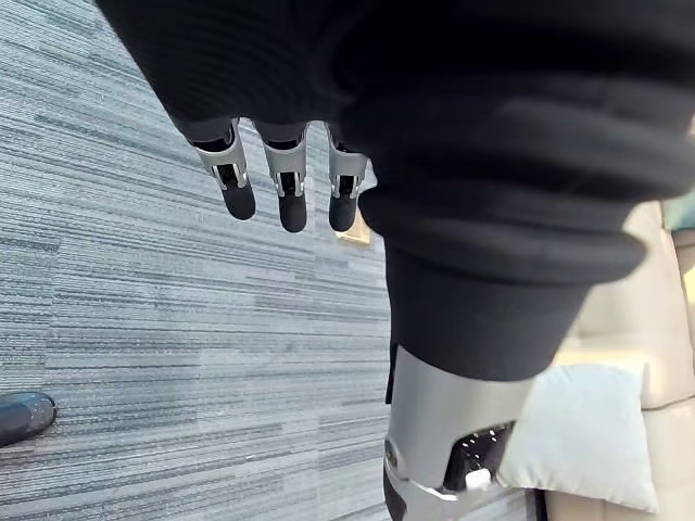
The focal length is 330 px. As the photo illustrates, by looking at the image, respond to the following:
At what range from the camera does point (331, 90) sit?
0.062 m

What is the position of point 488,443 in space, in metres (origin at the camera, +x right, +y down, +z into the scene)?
(0.031, 0.040, 0.076)

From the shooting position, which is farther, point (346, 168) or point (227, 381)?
point (227, 381)

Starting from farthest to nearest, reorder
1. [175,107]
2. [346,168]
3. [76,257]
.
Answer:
1. [76,257]
2. [346,168]
3. [175,107]

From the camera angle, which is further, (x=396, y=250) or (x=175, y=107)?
(x=175, y=107)

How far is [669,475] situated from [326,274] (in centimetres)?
112.4

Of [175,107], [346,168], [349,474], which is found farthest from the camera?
[349,474]

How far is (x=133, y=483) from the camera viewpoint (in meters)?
0.522

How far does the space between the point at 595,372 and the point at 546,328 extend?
1166 millimetres

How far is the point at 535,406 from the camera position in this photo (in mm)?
1056

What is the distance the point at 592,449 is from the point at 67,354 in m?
1.292

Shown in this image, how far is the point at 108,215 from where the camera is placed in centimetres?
55.6

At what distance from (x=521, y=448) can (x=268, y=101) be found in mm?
1303

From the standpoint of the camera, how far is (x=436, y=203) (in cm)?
5.5

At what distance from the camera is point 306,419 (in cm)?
70.6

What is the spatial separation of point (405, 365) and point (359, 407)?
78.2 cm

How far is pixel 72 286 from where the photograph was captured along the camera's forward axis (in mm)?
517

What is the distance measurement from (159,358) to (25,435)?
18.3 cm

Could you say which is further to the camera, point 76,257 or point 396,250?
point 76,257

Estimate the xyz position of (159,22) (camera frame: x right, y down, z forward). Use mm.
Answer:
(-35, -44, 58)

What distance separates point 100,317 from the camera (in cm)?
53.1

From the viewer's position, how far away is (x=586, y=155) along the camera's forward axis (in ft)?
0.158

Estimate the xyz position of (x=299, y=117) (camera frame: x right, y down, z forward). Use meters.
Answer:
(-0.014, -0.037, 0.079)
